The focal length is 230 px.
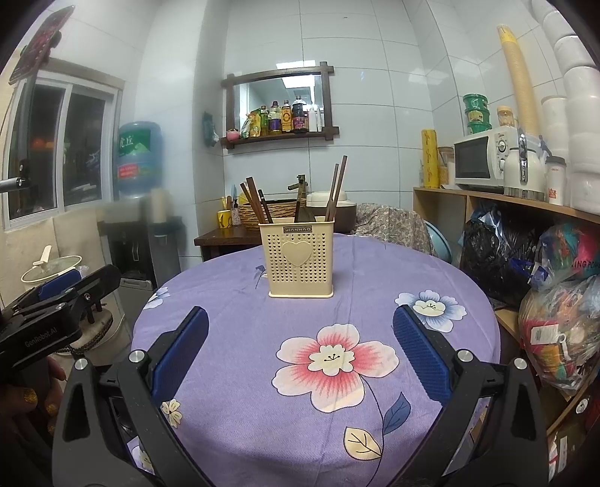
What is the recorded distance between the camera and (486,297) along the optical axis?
352 mm

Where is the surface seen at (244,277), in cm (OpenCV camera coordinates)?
(-14.2, 8.9, 56.8)

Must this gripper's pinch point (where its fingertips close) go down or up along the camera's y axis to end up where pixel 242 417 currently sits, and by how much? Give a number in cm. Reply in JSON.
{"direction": "down", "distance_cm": 15.0}

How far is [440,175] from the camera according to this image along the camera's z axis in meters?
1.13

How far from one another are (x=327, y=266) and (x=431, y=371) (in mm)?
364

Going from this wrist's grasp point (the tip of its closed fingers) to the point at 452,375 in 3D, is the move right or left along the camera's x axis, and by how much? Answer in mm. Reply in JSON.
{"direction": "right", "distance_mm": 51}

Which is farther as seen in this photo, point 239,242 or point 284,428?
point 239,242

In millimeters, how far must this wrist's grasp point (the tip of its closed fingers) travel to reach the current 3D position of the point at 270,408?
164

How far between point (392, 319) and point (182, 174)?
118.9cm

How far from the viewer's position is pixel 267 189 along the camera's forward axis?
1471mm

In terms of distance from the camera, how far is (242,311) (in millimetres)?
409

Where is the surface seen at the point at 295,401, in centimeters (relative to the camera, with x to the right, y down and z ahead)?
(-0.6, 17.6, 21.0)

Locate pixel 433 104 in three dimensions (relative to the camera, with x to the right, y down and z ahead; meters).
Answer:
(0.905, -0.939, 1.173)

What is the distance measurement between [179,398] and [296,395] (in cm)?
14.1

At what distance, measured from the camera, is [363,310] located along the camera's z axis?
0.39 meters

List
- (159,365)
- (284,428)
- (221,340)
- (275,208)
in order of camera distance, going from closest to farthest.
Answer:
(159,365), (284,428), (221,340), (275,208)

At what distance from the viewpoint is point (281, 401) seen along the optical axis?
21.1cm

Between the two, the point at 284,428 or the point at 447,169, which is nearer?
the point at 284,428

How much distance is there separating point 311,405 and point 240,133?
1457 millimetres

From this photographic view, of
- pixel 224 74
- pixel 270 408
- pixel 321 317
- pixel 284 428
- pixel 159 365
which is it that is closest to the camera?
pixel 159 365

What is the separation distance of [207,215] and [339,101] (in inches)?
43.23

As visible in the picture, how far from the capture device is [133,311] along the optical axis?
1.00m

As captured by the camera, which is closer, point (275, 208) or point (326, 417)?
point (326, 417)

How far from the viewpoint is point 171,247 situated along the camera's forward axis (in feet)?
3.70

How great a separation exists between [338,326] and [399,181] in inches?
50.97

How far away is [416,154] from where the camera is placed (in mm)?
1318

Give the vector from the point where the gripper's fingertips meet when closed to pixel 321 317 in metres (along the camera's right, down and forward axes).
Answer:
(0.034, 0.094, 0.250)
